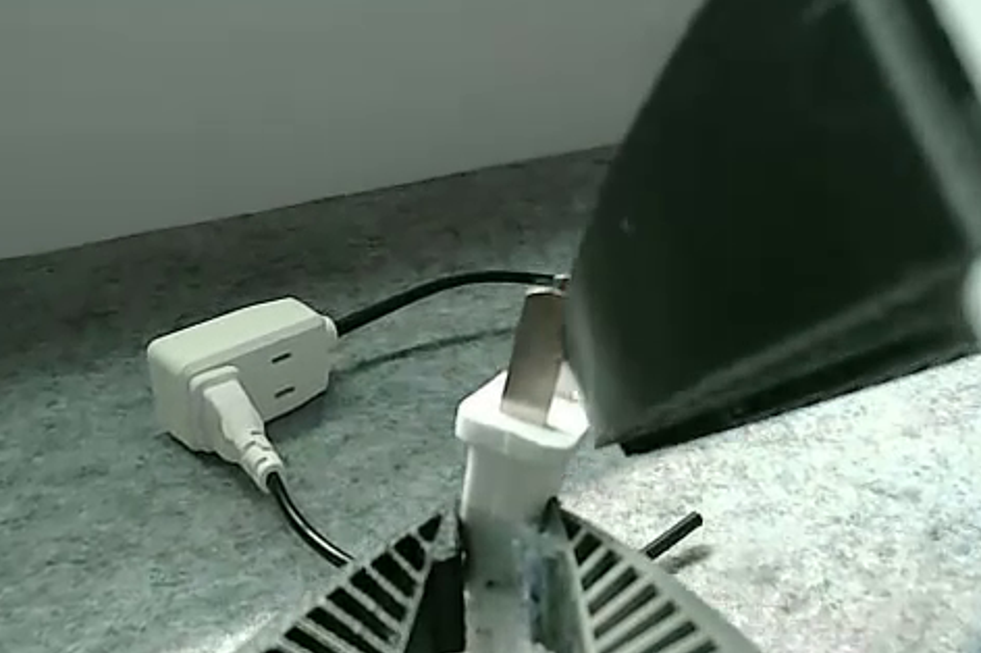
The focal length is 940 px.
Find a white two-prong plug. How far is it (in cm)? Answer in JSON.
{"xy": [233, 371], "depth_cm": 25.1}
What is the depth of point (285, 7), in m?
0.377
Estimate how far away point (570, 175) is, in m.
0.446
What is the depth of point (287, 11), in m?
0.378
